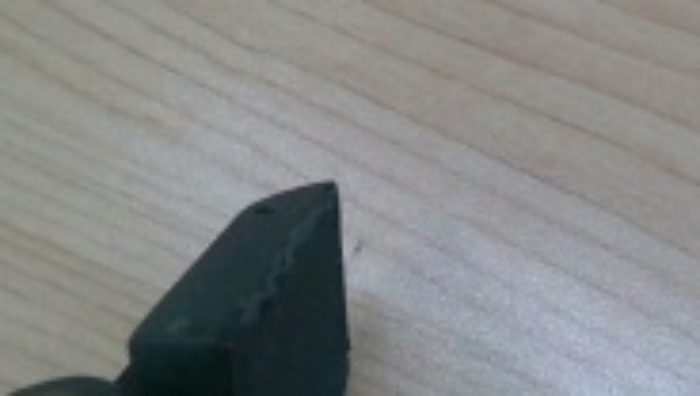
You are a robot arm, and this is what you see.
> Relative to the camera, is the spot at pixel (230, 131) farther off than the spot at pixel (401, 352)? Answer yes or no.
yes
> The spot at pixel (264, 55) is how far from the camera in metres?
The range from the camera to the spot at pixel (264, 55) is 0.136 metres.
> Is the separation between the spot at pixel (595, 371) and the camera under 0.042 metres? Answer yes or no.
no
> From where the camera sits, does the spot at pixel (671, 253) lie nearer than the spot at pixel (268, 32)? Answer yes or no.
yes
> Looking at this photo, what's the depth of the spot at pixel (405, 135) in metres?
The distance between the camera and the spot at pixel (405, 135) comes out to 0.123 metres.
